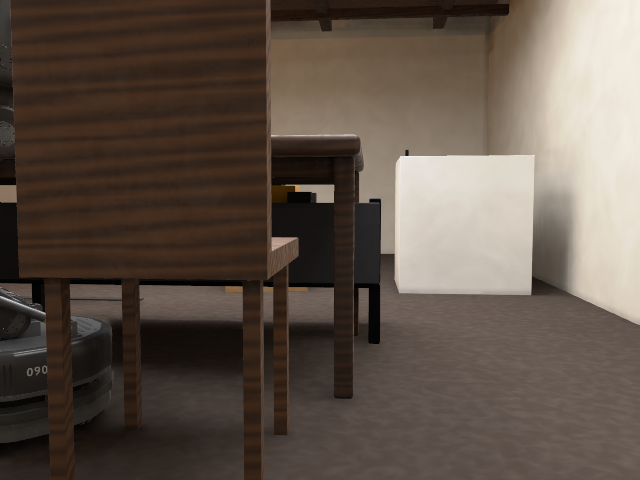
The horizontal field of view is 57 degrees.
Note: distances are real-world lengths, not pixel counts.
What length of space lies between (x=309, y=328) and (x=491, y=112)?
446.4 centimetres

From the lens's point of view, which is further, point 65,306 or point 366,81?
point 366,81

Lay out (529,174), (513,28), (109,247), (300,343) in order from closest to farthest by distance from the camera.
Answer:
(109,247) < (300,343) < (529,174) < (513,28)

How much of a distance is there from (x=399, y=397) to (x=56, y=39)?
52.87 inches

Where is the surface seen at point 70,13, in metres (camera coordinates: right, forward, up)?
(-0.458, 1.072, 0.416)

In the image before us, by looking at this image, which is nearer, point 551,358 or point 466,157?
point 551,358

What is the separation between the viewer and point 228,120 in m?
1.060

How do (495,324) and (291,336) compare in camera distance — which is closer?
(291,336)

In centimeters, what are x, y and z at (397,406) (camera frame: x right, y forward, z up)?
(22.9, 172.7, -49.3)

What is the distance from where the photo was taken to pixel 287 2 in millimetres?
6154

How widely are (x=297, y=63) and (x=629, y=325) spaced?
4.913 metres

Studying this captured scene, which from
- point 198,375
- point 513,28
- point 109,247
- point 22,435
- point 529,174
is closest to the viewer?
point 109,247

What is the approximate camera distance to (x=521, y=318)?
302.9cm

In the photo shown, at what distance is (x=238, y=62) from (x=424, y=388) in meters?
1.260

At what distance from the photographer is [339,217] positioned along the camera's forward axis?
175.0 cm

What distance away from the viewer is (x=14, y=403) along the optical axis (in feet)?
4.638

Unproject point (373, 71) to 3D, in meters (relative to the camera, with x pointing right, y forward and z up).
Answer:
(0.611, 6.660, 1.923)

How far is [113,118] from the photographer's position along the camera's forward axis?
107.8 centimetres

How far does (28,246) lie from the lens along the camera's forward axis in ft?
3.636

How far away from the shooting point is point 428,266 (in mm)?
3823

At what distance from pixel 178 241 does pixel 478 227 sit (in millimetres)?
2990

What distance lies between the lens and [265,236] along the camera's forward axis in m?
1.068

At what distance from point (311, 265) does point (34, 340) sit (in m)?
1.202
